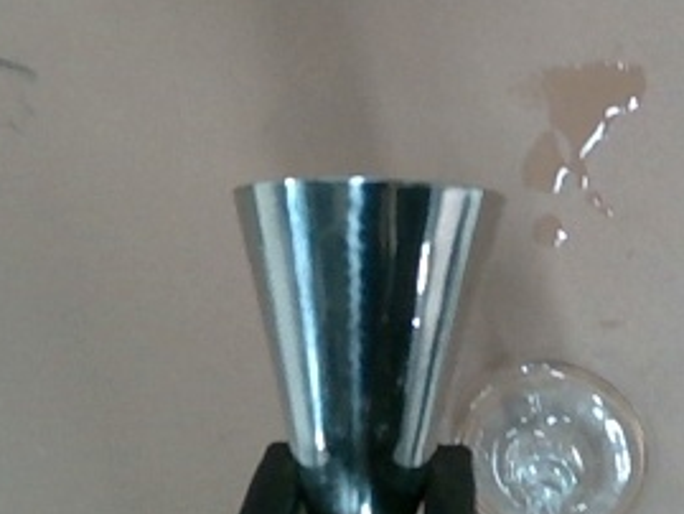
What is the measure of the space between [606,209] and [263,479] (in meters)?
0.21

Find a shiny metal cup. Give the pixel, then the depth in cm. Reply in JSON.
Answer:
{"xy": [362, 309], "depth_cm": 13.5}

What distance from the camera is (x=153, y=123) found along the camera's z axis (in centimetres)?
35.6

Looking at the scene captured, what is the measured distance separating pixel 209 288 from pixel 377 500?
0.769ft

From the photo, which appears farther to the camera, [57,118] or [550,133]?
[57,118]

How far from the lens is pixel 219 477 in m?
0.39

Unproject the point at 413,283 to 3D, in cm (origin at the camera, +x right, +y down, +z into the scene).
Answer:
(1.0, 0.3, 13.5)

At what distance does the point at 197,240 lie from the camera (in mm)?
364

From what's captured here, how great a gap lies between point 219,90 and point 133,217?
0.06m

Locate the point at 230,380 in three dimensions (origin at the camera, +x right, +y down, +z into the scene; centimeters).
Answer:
(-4.1, 4.5, 37.5)

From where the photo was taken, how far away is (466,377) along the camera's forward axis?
353 mm

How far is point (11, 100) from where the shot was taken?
0.37 m

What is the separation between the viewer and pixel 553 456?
35.0 centimetres

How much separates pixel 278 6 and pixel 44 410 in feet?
0.60

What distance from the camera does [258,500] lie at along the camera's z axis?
0.481 feet

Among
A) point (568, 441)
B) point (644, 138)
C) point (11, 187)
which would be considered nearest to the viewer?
point (644, 138)

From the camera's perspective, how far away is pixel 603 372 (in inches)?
13.40

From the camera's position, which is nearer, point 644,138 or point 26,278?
point 644,138
